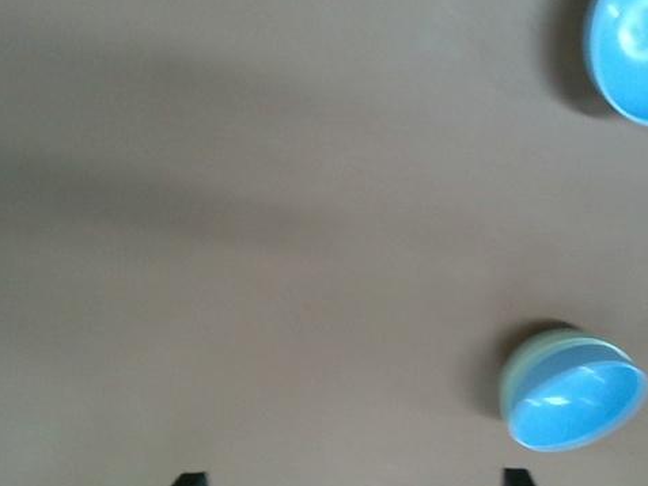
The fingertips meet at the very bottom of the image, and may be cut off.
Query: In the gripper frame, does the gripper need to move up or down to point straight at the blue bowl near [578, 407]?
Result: Down.
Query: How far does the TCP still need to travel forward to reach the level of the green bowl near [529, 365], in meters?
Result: About 0.328 meters.
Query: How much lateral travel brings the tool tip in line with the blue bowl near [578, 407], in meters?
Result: Right: 0.202 meters.
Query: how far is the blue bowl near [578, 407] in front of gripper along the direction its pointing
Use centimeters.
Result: About 36.9 centimeters.
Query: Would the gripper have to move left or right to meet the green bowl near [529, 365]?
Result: Right.
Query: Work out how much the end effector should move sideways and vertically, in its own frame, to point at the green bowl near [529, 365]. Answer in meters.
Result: Right: 0.139 meters, then down: 0.044 meters.
